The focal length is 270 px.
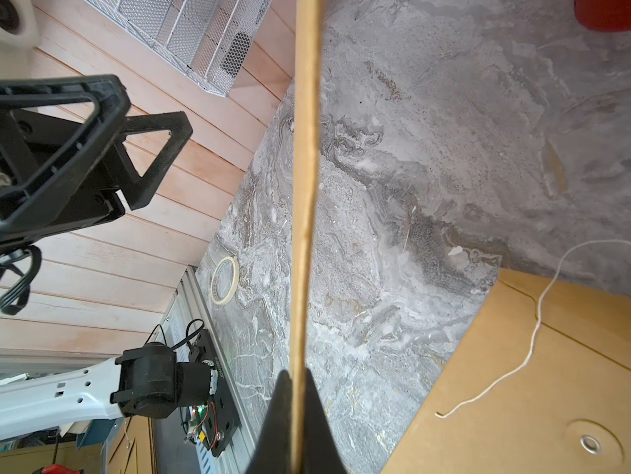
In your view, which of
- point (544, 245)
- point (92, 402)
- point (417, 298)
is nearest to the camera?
point (544, 245)

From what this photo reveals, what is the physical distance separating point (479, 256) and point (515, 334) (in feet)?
0.208

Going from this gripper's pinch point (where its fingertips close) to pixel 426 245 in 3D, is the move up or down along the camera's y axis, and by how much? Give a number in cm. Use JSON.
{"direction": "up", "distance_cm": 4.2}

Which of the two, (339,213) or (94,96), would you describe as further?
(339,213)

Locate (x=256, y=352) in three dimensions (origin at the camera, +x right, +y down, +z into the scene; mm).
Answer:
(-94, 169, 414)

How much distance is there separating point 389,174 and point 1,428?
1.740ft

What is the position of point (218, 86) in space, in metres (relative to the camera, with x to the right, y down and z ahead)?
(-0.170, -0.245, 0.447)

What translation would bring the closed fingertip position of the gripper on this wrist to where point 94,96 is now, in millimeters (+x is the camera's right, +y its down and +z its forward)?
(-97, -111, 19)

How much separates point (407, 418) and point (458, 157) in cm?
24.6

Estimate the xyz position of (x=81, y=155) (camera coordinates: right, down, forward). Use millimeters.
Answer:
(-109, -35, 114)

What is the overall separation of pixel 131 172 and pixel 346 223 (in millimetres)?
256

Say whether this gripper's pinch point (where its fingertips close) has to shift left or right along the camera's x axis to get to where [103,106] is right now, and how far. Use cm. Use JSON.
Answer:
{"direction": "left", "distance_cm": 9.3}

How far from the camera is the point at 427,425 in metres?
0.239

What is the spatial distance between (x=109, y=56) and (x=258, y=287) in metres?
0.462

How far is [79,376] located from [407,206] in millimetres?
458

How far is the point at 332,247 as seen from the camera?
371 mm

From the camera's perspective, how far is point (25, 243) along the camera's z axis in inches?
5.68

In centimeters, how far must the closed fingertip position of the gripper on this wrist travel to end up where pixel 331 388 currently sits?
24.6

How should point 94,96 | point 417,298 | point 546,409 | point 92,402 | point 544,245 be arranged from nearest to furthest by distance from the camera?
1. point 94,96
2. point 546,409
3. point 544,245
4. point 417,298
5. point 92,402

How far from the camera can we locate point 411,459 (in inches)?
9.47

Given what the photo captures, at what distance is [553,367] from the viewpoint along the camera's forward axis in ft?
0.659

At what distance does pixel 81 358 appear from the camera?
2.019ft

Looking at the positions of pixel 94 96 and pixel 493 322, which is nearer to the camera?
pixel 94 96

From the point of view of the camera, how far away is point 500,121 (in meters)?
0.273

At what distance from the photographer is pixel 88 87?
0.375ft

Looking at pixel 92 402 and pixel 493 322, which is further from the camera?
pixel 92 402

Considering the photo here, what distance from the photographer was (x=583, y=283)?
0.674 feet
